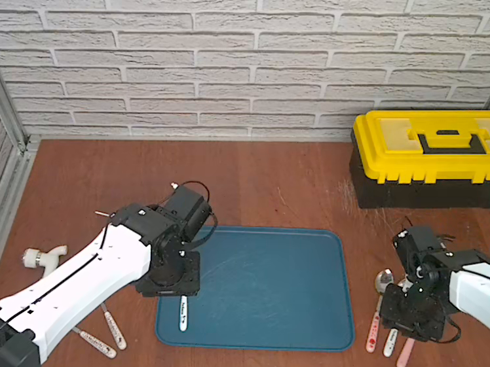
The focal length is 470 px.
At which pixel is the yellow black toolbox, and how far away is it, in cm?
(403, 158), 97.2 cm
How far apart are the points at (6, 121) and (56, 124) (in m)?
0.12
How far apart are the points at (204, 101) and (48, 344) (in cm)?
81.1
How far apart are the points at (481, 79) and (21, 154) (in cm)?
116.1
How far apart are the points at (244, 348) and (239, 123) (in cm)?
57.8
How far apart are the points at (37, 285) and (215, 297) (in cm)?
49.6
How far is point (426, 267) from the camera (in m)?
0.66
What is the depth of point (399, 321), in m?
0.79
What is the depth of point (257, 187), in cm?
114.2
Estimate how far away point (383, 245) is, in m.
1.04
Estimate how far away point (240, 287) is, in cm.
96.1
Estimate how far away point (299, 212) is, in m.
1.09
